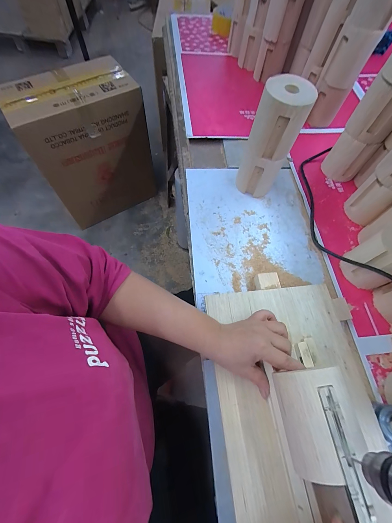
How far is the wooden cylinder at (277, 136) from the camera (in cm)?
43.3
